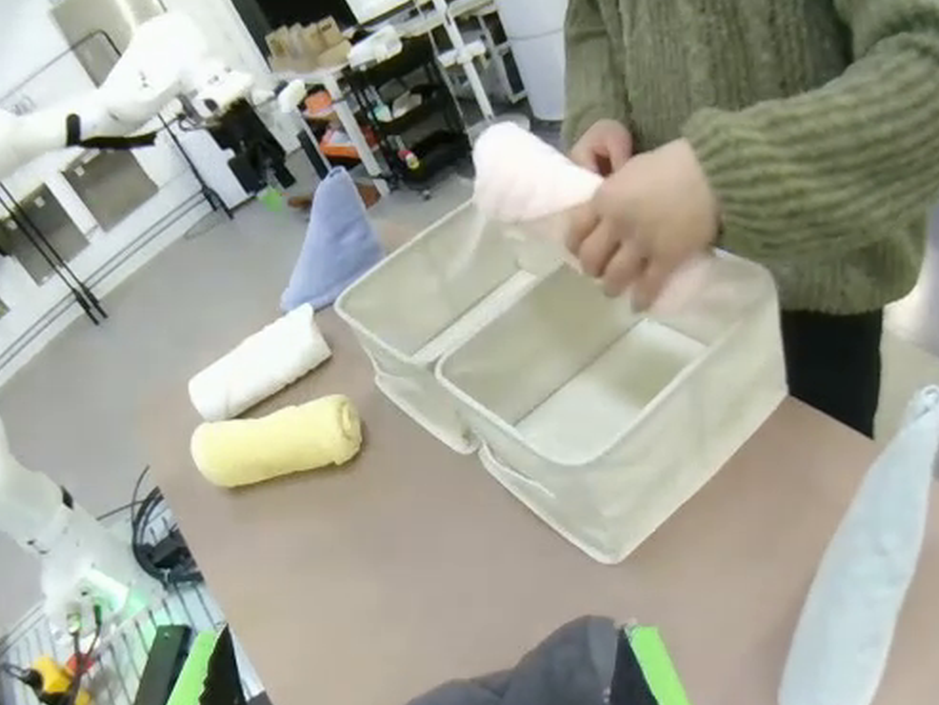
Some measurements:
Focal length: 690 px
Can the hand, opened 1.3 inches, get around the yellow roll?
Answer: No.
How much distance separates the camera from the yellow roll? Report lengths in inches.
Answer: 31.7
